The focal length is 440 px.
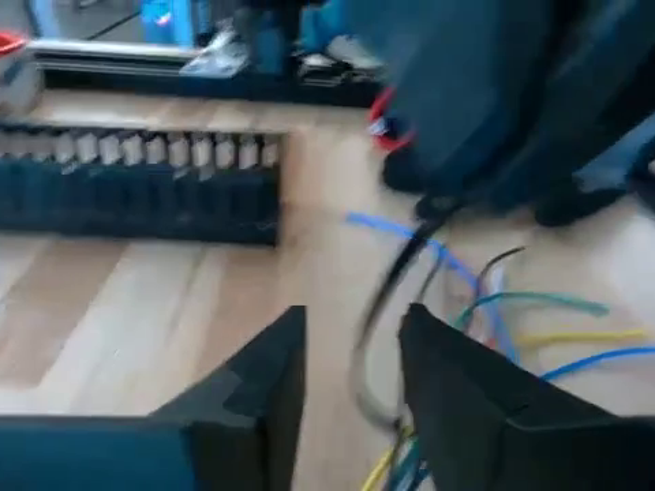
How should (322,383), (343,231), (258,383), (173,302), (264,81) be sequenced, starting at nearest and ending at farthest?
(258,383) → (322,383) → (173,302) → (343,231) → (264,81)

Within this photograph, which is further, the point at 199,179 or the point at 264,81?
the point at 264,81

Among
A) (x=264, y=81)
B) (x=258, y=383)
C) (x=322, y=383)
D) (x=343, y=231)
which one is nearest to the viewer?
(x=258, y=383)

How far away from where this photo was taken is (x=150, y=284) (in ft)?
0.725

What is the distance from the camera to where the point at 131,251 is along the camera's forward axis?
0.241 meters

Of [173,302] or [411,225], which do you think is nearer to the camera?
[173,302]

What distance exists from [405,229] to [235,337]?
128mm

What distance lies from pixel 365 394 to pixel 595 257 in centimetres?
17.5

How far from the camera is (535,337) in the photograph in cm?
21.0

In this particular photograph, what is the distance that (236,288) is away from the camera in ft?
0.732

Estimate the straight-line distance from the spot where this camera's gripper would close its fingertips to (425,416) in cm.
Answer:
2.9

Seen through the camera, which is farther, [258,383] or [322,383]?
[322,383]

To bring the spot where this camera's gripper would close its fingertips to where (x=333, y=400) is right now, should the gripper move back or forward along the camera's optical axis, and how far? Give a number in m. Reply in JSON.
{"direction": "forward", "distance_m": 0.066}

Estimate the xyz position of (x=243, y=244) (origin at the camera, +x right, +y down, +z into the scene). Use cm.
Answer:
(-4.8, 0.0, 24.9)

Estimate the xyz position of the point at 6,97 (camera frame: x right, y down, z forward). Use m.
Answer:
(-0.270, -0.125, 0.360)

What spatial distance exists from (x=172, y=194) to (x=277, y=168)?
5.7cm

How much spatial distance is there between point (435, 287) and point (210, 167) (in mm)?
132

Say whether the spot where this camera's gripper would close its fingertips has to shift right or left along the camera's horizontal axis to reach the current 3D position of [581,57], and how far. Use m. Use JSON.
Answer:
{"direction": "right", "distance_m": 0.032}

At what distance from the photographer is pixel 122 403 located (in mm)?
168

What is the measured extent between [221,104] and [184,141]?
17.7 centimetres

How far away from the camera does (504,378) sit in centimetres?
6.9

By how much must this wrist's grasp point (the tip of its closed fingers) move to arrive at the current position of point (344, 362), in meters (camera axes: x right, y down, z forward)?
(0.001, 0.030, 0.081)

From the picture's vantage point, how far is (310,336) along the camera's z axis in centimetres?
20.1

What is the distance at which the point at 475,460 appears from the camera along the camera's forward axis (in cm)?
6.7

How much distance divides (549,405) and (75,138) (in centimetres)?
27.7

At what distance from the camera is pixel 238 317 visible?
207mm

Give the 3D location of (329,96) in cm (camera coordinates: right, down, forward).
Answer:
(0.2, -14.4, 42.6)
